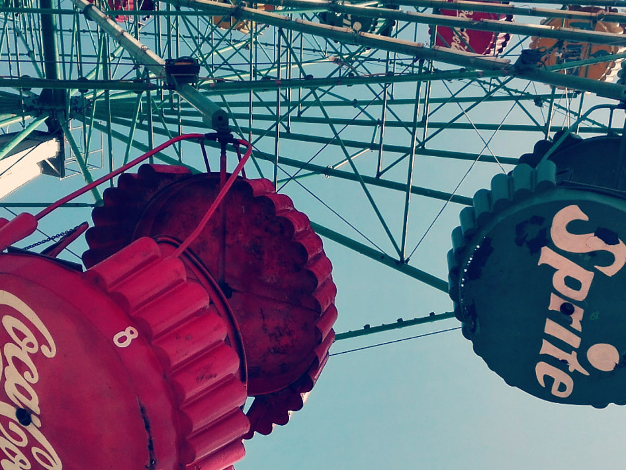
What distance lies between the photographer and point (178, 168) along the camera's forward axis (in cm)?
1197

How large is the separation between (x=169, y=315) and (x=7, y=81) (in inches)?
203

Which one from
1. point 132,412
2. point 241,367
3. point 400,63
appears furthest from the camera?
point 400,63

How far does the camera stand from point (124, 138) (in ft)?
74.3

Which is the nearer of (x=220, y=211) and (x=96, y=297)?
(x=96, y=297)

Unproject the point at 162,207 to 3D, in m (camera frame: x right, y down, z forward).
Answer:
(-2.41, -0.43, 11.92)

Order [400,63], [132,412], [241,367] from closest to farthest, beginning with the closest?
[132,412] → [241,367] → [400,63]

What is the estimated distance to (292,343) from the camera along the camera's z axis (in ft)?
38.2

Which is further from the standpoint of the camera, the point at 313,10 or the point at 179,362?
the point at 313,10

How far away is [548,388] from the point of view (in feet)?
38.1

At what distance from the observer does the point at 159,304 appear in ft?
27.3

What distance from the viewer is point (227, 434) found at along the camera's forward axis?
8.63m

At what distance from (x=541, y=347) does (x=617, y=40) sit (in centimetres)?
609

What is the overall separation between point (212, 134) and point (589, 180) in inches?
269

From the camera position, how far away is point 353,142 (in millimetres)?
20701

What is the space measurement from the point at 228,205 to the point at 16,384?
4309 millimetres

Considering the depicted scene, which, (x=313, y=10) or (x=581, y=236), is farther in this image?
(x=313, y=10)

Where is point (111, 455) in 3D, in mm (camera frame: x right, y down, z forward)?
(-2232, 2434, 8025)

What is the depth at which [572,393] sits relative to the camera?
11425mm

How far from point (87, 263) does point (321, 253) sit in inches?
147

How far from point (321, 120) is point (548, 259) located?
12.7m

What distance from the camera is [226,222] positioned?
37.6ft

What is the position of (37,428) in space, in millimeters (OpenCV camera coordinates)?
(-3165, 2221, 8345)
